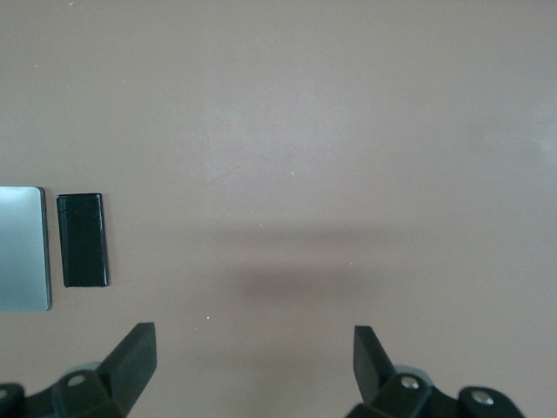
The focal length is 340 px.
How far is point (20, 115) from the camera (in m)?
0.54
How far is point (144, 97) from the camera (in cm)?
53.6
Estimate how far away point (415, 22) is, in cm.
52.3
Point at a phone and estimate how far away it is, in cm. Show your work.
Position in the image: (83, 239)
Edge pixels: (79, 194), (87, 286)
Size in the image = sqrt((87 - 79)^2 + (286 - 194)^2) = 92 px
True size: about 15.4 cm
Depth = focal length * true size / size in the image = 340 * 15.4 / 92 = 56.9 cm
